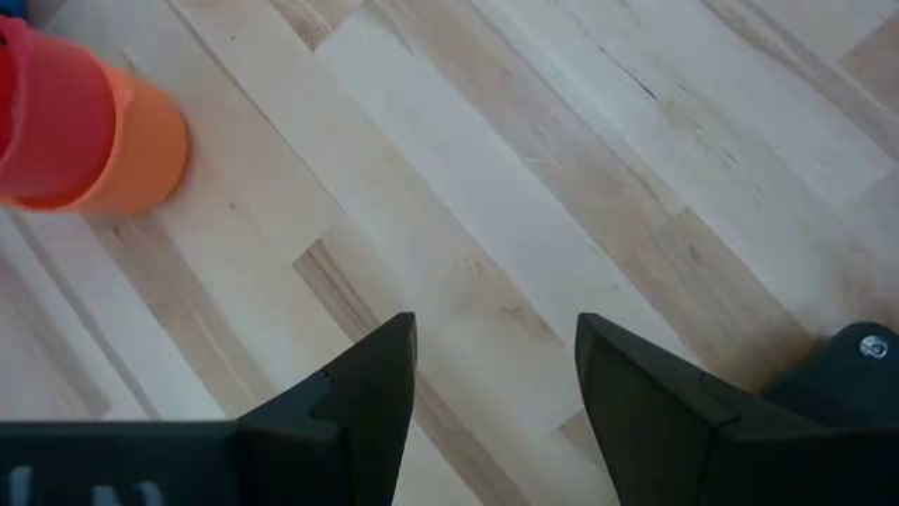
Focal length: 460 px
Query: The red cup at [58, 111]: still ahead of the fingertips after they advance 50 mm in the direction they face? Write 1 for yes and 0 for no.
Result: 1
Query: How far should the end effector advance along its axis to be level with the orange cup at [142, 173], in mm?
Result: 143 mm
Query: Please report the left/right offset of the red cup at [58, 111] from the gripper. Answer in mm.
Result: 179 mm left
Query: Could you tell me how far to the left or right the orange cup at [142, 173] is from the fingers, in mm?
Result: 176 mm left
